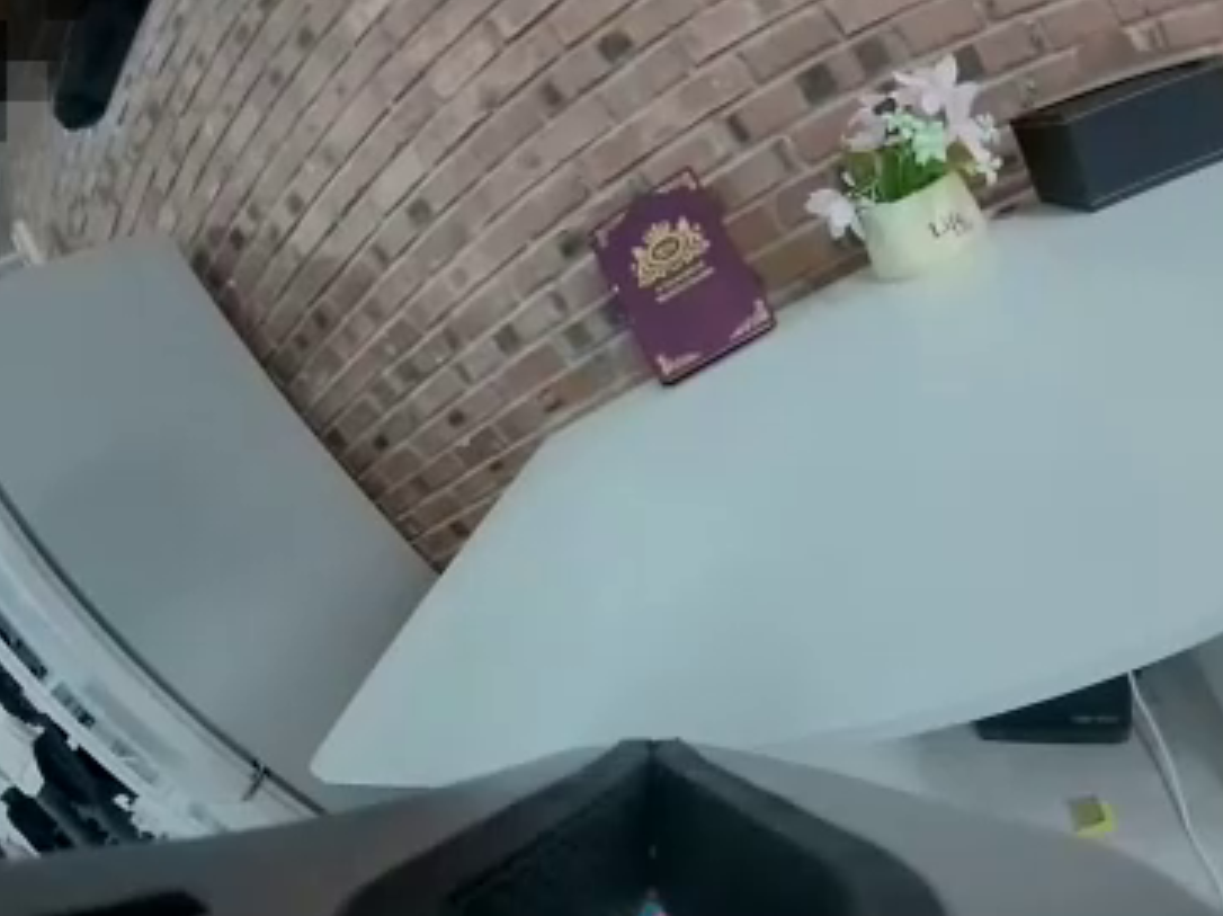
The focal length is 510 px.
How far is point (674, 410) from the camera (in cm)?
55.7
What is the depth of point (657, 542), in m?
0.35
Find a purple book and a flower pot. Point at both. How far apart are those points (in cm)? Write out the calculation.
Purple book: at (680, 278), depth ~ 57.4 cm
Flower pot: at (920, 187), depth ~ 41.1 cm
Offset across the image ~ 22.5 cm
Depth offset = 57.4 - 41.1 = 16.3 cm
Total distance = sqrt(offset across the image**2 + depth offset**2) = sqrt(22.5**2 + 16.3**2) = 27.8 cm
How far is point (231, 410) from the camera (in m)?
0.71
